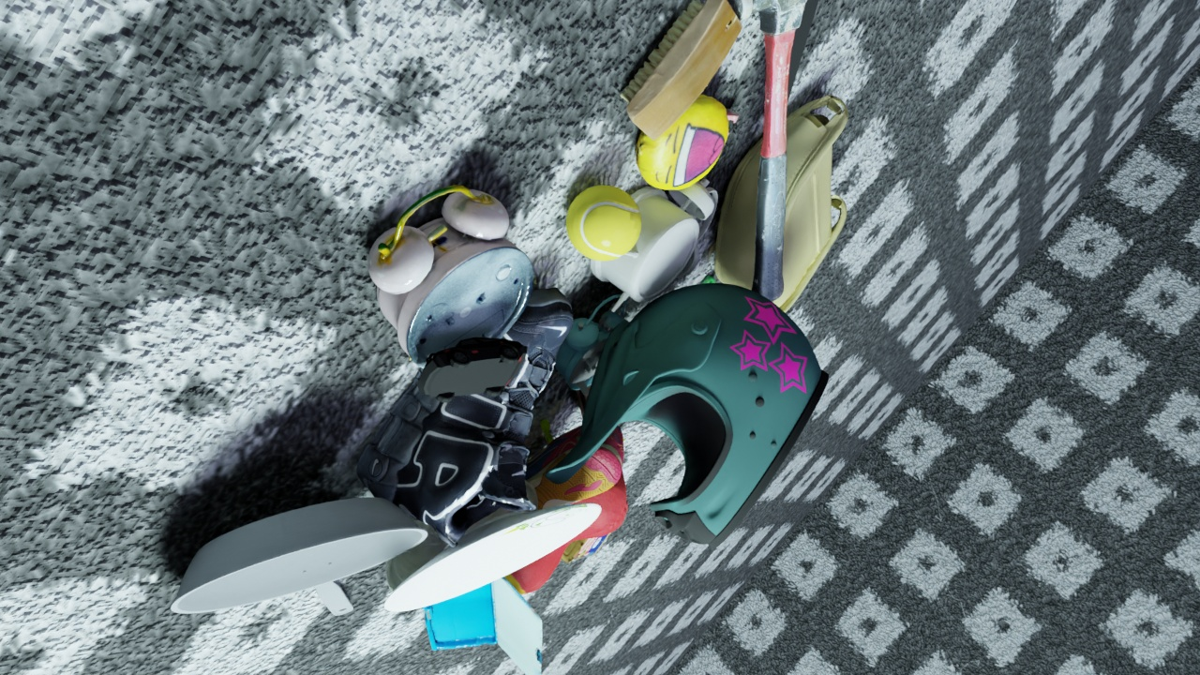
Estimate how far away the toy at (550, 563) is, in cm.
110.4
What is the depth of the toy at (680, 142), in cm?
76.7
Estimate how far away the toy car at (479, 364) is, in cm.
65.6
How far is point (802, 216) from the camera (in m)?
0.941
